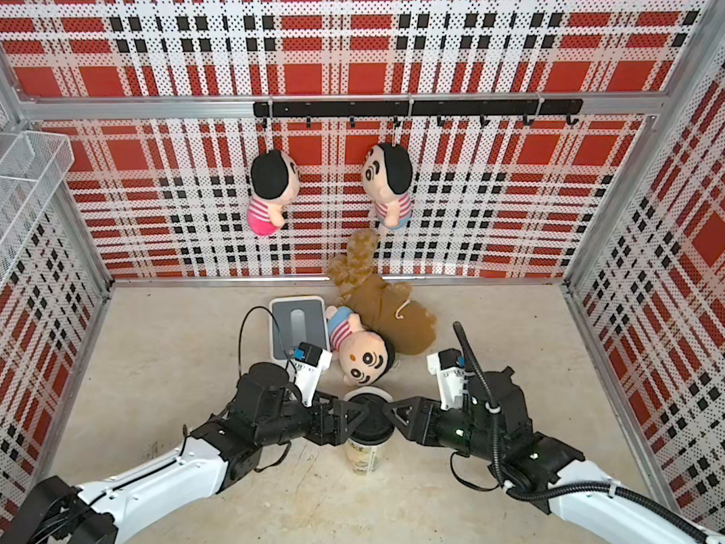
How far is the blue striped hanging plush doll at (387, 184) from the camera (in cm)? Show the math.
Real size ≈ 16.1 cm
Edges: (387, 142), (387, 227)
Size in pixels = 227 − 142 = 85 px
Focal length ≈ 500 px
Distance = focal length × real size ÷ size in pixels = 500 × 16.1 ÷ 85 = 94.7 cm
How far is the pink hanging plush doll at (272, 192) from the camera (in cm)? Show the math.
Real size ≈ 16.8 cm
Edges: (272, 149), (272, 235)
Size in pixels = 235 − 149 = 86 px
Distance = focal length × real size ÷ size in pixels = 500 × 16.8 ÷ 86 = 97.7 cm
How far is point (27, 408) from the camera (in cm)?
96.4
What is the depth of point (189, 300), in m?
1.21
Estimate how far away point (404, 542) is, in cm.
84.8
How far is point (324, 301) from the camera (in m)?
1.12
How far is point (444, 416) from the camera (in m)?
0.72
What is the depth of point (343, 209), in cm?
113.8
